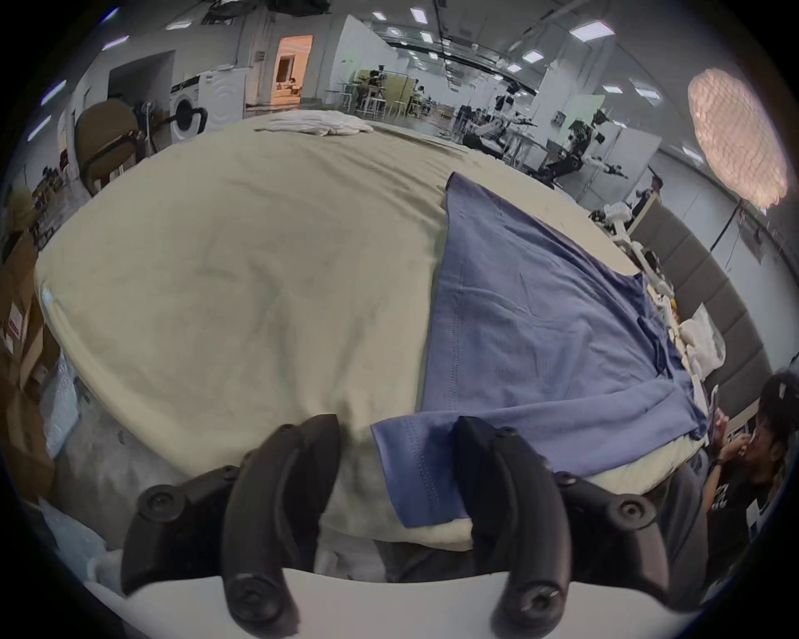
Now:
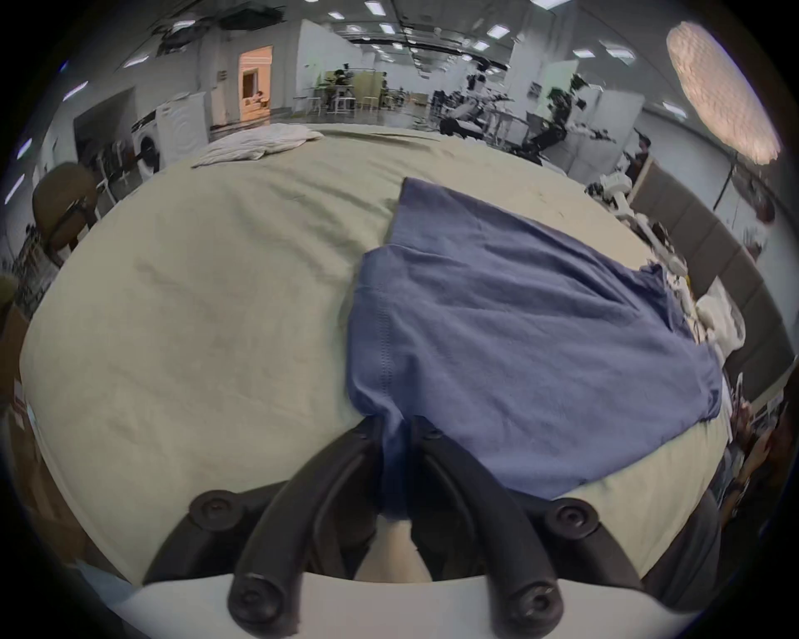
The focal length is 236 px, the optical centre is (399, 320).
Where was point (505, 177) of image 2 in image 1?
[520, 190]
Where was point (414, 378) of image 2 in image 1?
[470, 268]
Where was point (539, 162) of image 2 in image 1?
[552, 187]
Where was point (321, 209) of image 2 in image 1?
[393, 180]
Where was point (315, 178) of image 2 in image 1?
[380, 160]
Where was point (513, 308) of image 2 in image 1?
[522, 258]
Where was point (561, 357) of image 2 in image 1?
[554, 291]
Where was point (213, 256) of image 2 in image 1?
[313, 188]
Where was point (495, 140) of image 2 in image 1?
[513, 162]
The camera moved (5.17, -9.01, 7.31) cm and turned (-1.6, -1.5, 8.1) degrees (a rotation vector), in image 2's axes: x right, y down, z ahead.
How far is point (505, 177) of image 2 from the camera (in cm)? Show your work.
In image 1: (520, 190)
Lens distortion: too large to triangulate
Depth ≈ 41.4 cm
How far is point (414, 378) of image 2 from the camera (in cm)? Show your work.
In image 1: (470, 268)
Lens distortion: small
Corrected for the turn = (470, 268) rotated by (1.6, 1.5, -8.1) degrees = (469, 251)
Parallax in y = 251 - 378 = -127 px
Pixels from centre = 251 - 320 = -69 px
Depth = (focal length · move down - pixels from centre · move ahead) / parallax = (236 · (-9.01) - (-69) · 7.31) / (-127) = (-2126.36 - (-504.39)) / (-127) = -1621.97 / (-127) = 12.8 cm
